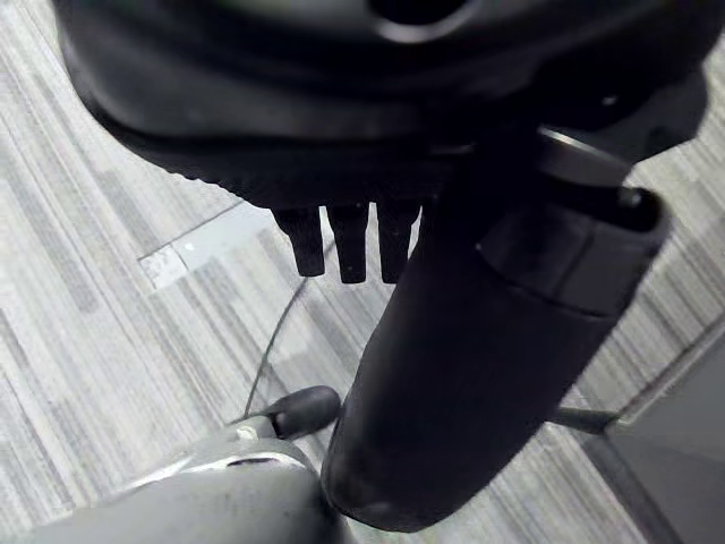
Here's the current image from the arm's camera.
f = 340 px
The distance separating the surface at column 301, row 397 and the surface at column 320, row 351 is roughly 0.080m.
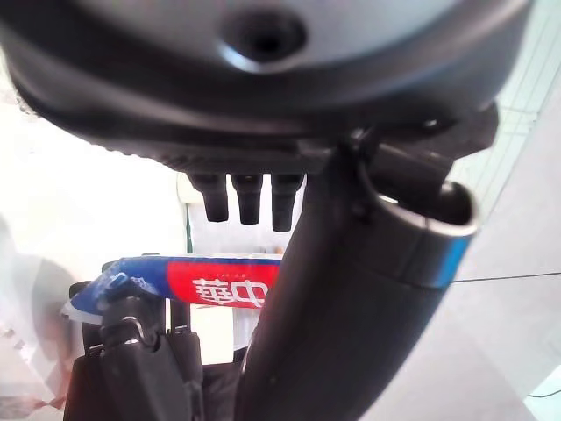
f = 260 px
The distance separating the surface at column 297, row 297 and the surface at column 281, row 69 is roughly 0.048m.
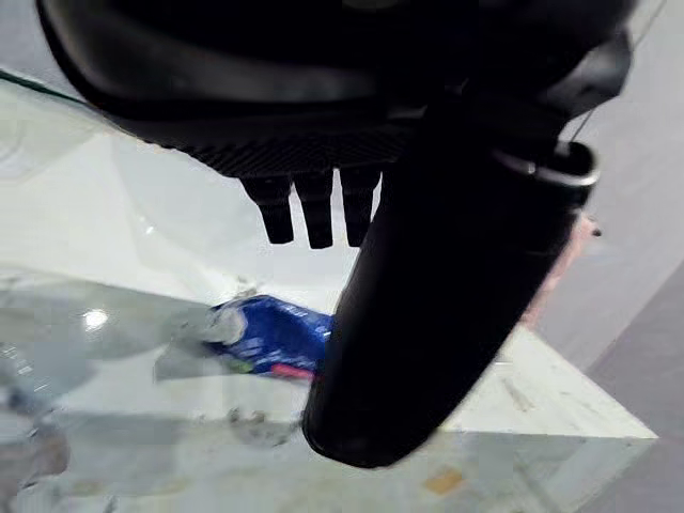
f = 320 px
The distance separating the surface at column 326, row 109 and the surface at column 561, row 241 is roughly 0.039m.
